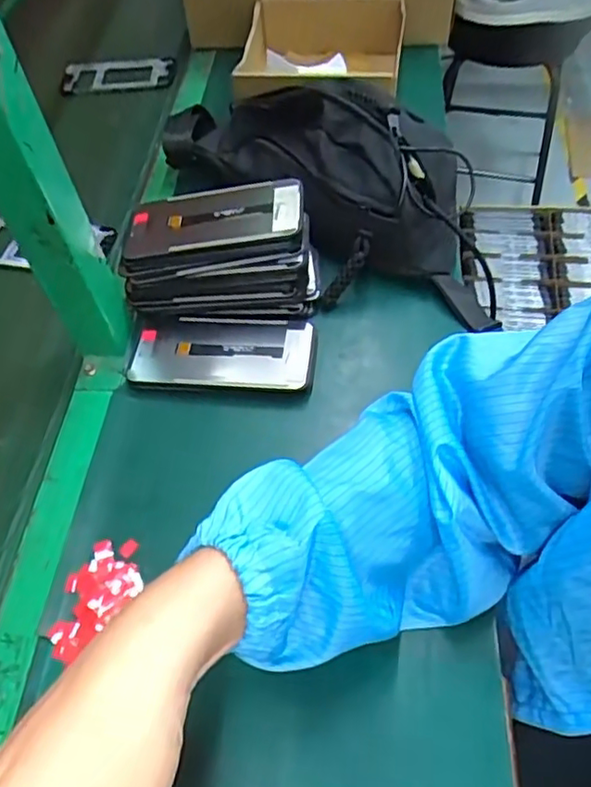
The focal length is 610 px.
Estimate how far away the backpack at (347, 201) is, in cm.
58.5
